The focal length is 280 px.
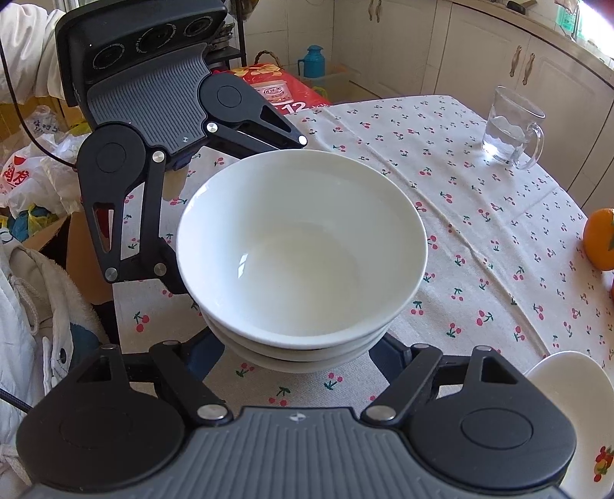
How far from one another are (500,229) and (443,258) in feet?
0.311

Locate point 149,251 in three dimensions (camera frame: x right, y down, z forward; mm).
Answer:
(-79, -6, 138)

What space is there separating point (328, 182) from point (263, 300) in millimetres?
69

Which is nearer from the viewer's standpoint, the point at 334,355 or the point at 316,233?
the point at 334,355

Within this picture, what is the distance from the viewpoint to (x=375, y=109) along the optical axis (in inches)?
14.53

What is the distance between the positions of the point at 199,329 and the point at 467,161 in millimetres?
364

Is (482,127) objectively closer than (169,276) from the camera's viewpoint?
No

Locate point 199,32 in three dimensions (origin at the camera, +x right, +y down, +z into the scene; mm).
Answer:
(-57, -135, 119)

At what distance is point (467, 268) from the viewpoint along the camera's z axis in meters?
0.217

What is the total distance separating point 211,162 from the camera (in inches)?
11.67

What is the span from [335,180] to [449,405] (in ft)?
0.390

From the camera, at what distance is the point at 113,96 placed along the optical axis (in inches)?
4.64

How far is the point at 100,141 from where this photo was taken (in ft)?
0.392

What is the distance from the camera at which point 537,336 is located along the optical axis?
7.01 inches

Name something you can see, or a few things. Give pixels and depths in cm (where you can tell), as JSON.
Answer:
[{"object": "red box", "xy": [280, 85], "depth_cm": 48.3}, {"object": "glass mug", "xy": [510, 131]}]

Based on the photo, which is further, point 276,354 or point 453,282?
point 453,282

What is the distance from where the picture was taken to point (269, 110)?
180mm

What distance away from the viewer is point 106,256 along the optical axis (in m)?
0.124
